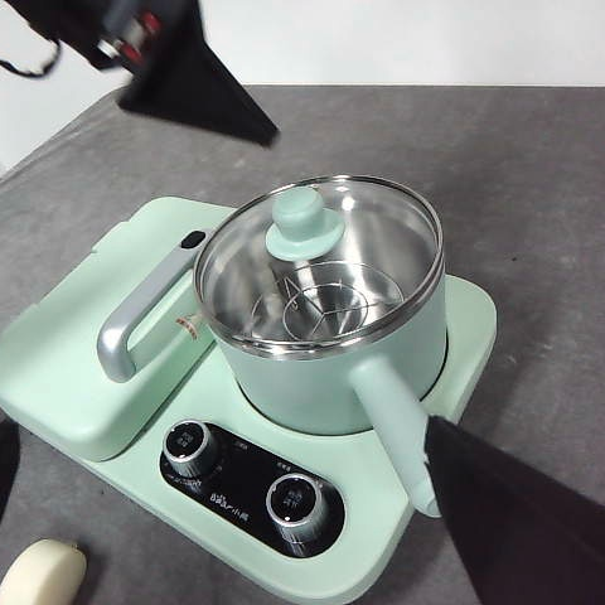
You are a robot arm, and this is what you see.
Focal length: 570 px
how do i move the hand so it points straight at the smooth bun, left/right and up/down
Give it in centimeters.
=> Left by 11.9 cm, down by 23.2 cm.
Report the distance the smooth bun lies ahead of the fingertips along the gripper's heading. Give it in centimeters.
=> 18.2 cm.
